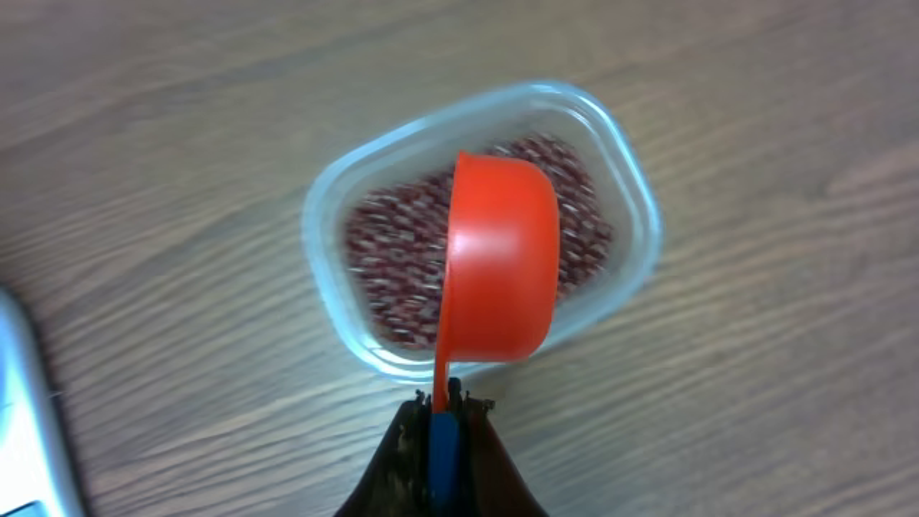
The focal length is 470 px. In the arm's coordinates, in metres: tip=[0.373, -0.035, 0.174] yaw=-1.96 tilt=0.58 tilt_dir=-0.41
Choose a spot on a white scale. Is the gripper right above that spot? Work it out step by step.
White scale: at (39, 494)
Spot straight below the gripper: (451, 362)
Gap right in the image ~ -0.217 m
Gap up in the image ~ -0.067 m
Image right, in the arm's axes = (cos(yaw), sin(yaw)) = (cos(-1.96), sin(-1.96)) = (-0.379, -0.925)
Image up, in the arm's axes = (-sin(yaw), cos(yaw)) = (0.925, -0.379)
Move = gap right * image right + gap up * image up = -0.217 * (-0.379, -0.925) + (-0.067) * (0.925, -0.379) = (0.020, 0.226) m
New position = tip + move = (0.373, -0.035) + (0.020, 0.226) = (0.393, 0.191) m
Length of the move = sqrt(0.020**2 + 0.226**2) = 0.227 m
Lined up (within 0.02 m)? 0.227 >= 0.02, so no
